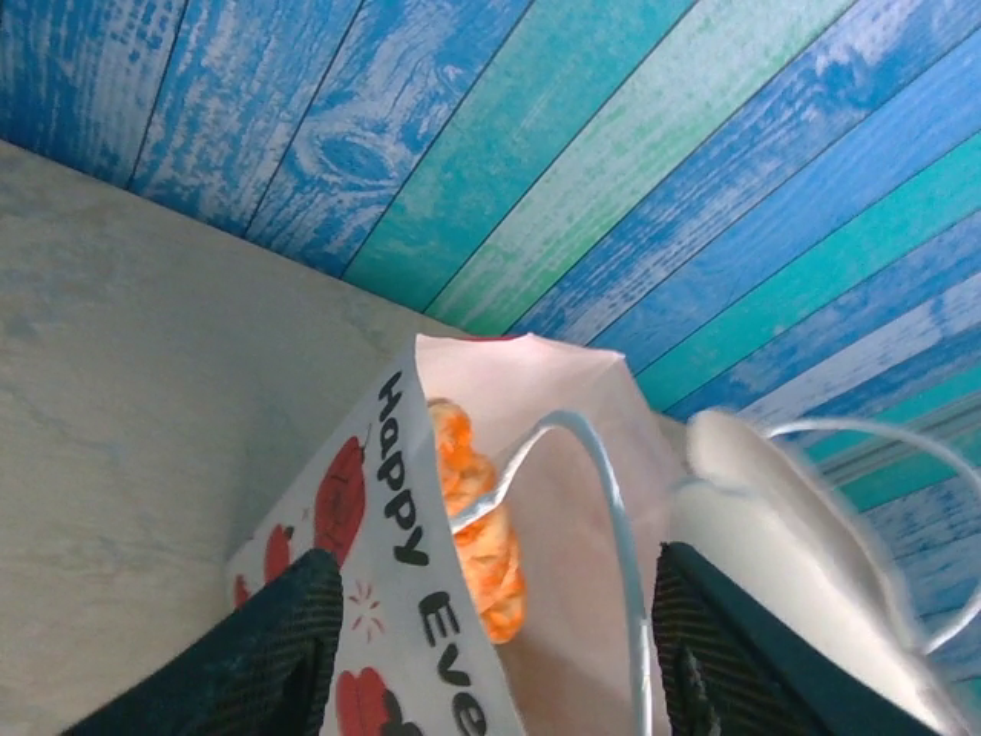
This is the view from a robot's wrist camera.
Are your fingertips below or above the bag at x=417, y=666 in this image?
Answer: The fingertips appear above the bag at x=417, y=666 in the image.
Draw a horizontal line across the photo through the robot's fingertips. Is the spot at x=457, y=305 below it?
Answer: No.
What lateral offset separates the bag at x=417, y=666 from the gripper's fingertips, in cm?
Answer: For the bag at x=417, y=666: 2.5 centimeters left.
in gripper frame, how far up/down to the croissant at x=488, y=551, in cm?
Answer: Move the gripper 11.0 centimeters down.
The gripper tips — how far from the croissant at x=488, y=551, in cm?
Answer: Roughly 16.3 centimeters.
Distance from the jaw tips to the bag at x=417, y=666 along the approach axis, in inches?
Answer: 2.1 inches in the pointing direction.
